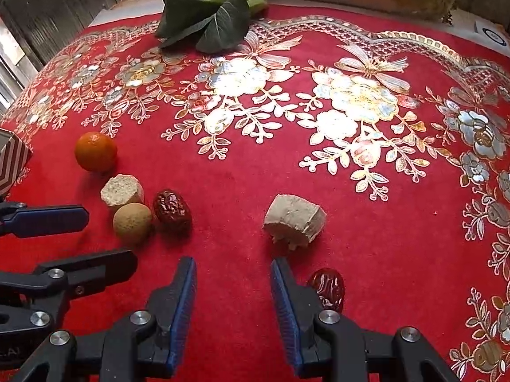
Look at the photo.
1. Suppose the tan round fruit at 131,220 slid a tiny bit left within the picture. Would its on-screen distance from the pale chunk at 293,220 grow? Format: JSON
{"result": "yes"}
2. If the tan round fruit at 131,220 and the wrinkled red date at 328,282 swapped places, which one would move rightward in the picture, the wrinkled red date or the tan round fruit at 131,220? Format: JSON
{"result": "the tan round fruit"}
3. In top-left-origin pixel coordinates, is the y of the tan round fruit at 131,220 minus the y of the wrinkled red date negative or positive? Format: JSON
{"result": "negative"}
